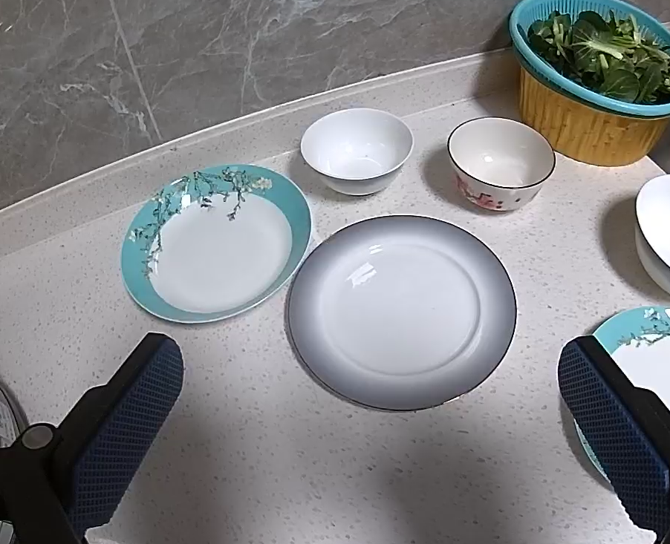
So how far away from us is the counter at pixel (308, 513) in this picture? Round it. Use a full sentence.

Along the camera's viewing axis, the counter at pixel (308, 513) is 34 centimetres out.

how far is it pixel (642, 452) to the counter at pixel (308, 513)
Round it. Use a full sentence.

In the real scene, pixel (642, 452) and the counter at pixel (308, 513) are separated by 32 centimetres, point to point.

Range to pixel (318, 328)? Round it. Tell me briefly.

Pixel (318, 328) sits 43 centimetres from the camera.

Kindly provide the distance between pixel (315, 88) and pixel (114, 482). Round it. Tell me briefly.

Going straight from pixel (315, 88) to pixel (114, 482) covers 55 centimetres.

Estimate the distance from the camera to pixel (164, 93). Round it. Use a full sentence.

In this image, the depth of pixel (164, 93) is roughly 48 centimetres.

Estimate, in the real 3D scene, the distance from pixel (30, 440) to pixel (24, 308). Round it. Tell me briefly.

Going straight from pixel (30, 440) to pixel (24, 308) covers 52 centimetres.

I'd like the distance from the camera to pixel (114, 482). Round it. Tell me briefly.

The camera is separated from pixel (114, 482) by 8 centimetres.

